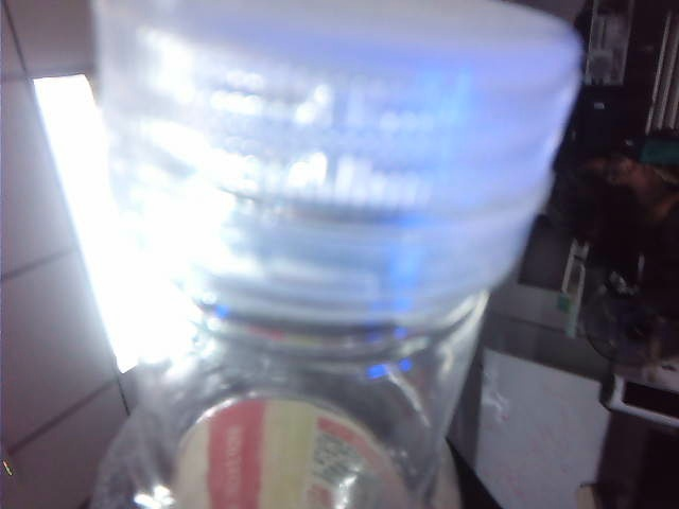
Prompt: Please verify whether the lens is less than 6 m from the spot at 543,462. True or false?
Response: true

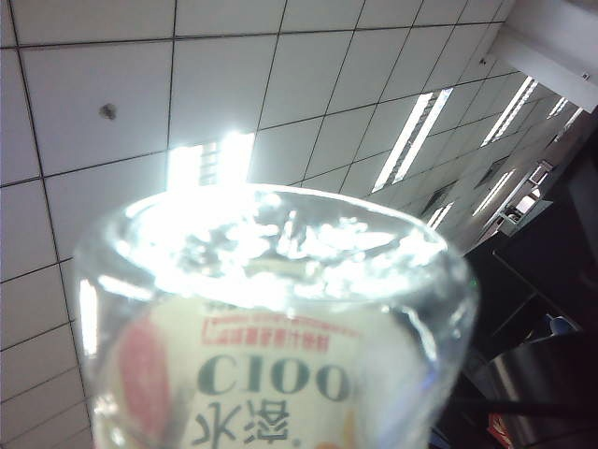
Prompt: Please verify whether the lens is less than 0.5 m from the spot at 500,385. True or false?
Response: true

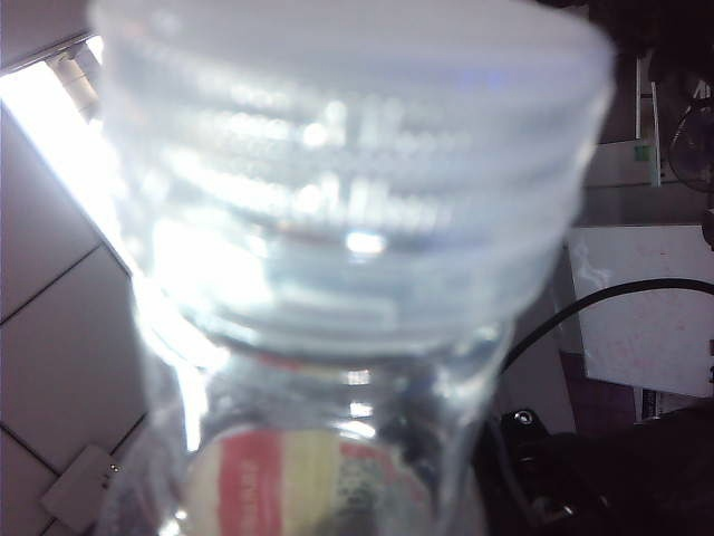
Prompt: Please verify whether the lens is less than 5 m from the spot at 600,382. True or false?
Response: true

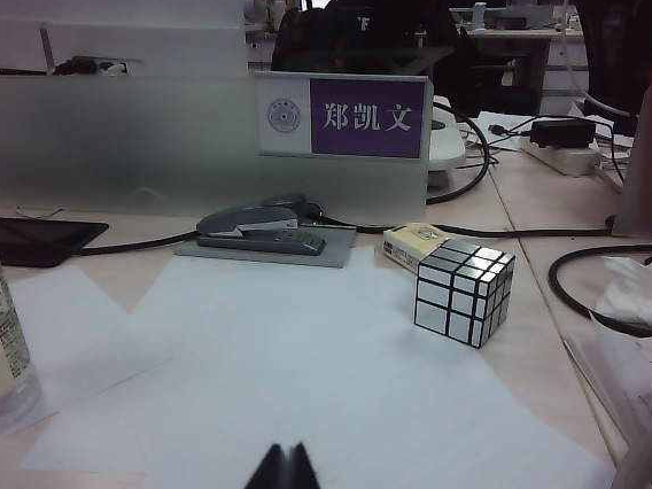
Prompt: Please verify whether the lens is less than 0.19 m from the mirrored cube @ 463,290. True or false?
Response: false

